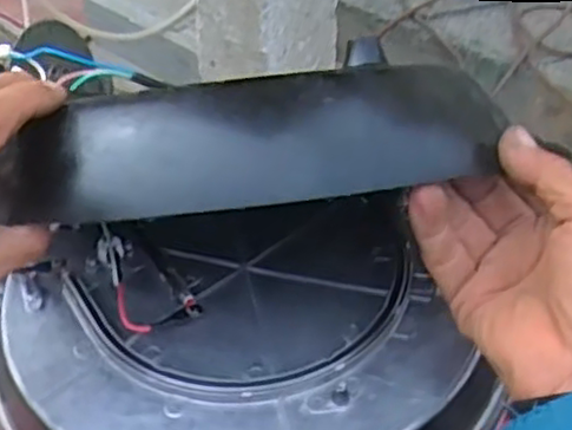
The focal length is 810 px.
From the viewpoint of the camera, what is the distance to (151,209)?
1.120ft

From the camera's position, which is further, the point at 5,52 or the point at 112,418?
the point at 5,52

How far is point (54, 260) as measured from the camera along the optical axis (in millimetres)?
476

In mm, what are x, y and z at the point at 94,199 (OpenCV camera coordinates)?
(-83, -7, 348)

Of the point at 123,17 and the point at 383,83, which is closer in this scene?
the point at 383,83

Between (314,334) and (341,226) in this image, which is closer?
(314,334)

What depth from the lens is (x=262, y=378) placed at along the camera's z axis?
1.354 ft

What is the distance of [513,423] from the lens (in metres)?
0.331

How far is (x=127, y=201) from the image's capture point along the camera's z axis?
34.3 cm

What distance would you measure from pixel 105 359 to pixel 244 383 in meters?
0.077

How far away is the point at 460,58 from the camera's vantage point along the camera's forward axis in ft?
4.522

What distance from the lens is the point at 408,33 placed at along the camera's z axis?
1.427 m

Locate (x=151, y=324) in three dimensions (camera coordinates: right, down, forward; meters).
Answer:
(-0.074, 0.060, 0.441)

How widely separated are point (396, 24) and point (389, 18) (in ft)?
0.095

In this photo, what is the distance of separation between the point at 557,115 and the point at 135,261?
1.017 meters

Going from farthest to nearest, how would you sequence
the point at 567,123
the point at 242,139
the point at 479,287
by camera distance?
the point at 567,123 > the point at 479,287 > the point at 242,139

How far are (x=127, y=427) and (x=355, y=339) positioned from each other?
0.125m

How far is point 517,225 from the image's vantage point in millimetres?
397

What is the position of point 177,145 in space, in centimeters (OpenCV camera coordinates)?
(-4.6, -2.9, 34.1)

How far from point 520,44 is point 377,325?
1.047 m

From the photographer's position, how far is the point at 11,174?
40.1 cm

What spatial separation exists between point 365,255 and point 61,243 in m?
0.182

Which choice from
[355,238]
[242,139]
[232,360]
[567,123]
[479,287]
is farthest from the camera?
[567,123]
